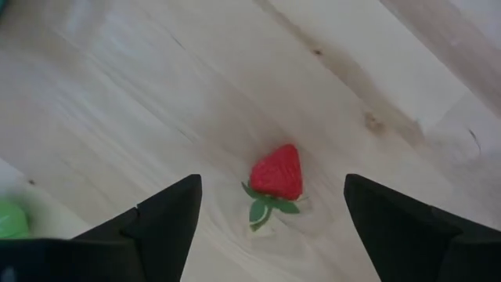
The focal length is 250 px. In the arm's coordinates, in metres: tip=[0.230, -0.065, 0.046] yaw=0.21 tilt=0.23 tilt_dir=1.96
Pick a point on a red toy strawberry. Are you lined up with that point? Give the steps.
Red toy strawberry: pixel (275, 183)
Going straight down, the gripper lands at: (273, 170)
Offset right in the image ~ 0.001 m
Offset up in the image ~ -0.007 m
Image right, in the arm's axes = (cos(yaw), sin(yaw)) = (cos(0.21), sin(0.21)) = (0.978, 0.208)
Image up, in the arm's axes = (-sin(yaw), cos(yaw)) = (-0.208, 0.978)
Move = offset right * image right + offset up * image up = 0.001 * (0.978, 0.208) + (-0.007) * (-0.208, 0.978) = (0.002, -0.007) m
Goal = tip + move = (0.230, -0.065) + (0.002, -0.007) = (0.232, -0.072) m
Length of the move = sqrt(0.002**2 + (-0.007)**2) = 0.007 m
Lined up (within 0.02 m)? 0.007 < 0.02, so yes
